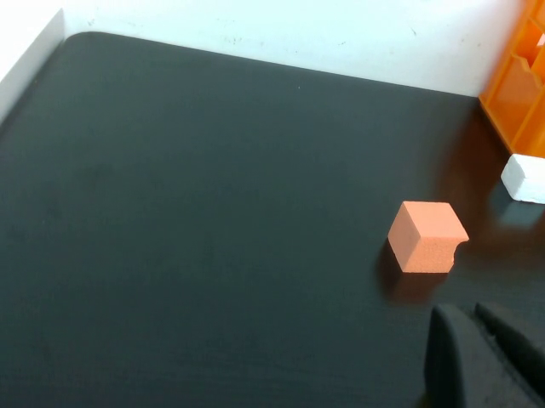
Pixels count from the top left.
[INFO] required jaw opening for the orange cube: 60 millimetres
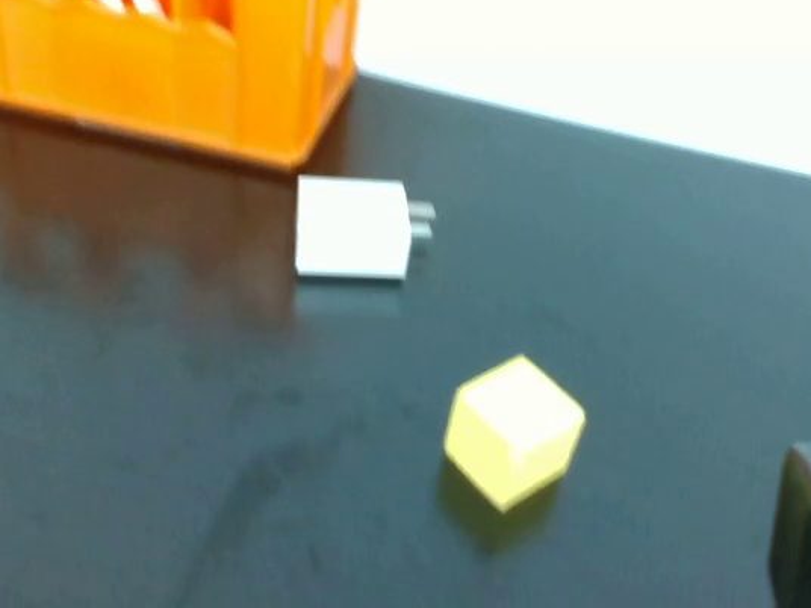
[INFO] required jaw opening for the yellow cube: 51 millimetres
